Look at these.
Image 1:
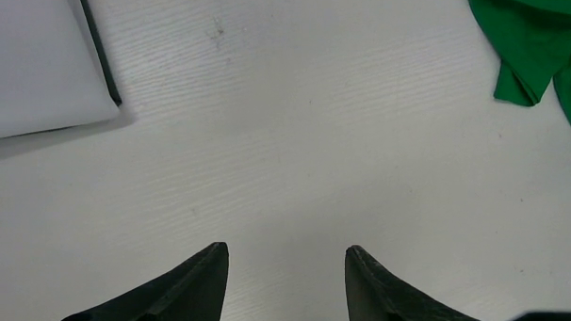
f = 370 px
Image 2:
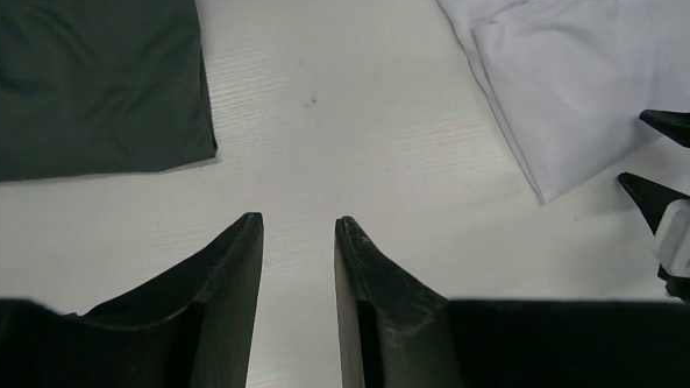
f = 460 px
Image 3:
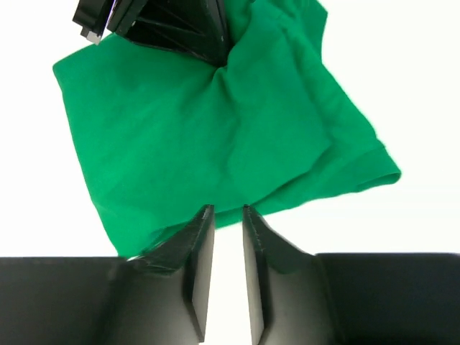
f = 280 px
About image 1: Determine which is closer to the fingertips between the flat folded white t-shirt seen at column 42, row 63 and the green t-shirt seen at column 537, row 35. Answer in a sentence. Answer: I'd say the flat folded white t-shirt.
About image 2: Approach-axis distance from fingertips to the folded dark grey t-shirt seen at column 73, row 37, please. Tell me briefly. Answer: 20 centimetres ahead.
